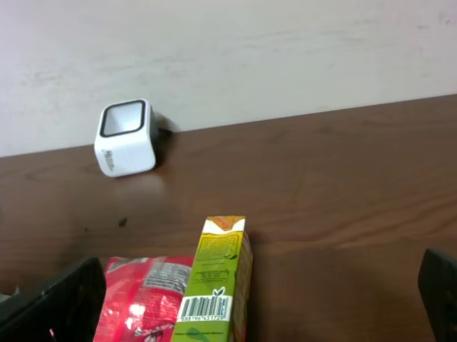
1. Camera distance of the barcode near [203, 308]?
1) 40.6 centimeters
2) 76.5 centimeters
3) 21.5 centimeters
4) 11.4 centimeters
3
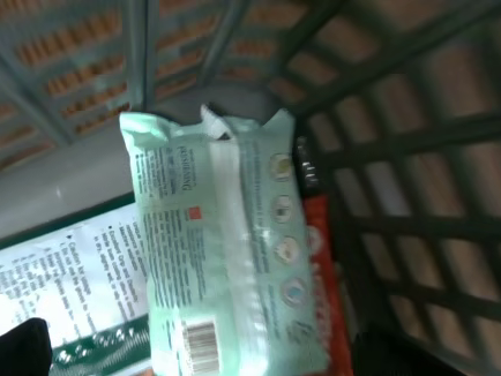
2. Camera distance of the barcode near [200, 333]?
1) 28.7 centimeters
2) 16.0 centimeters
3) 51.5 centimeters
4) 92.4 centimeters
2
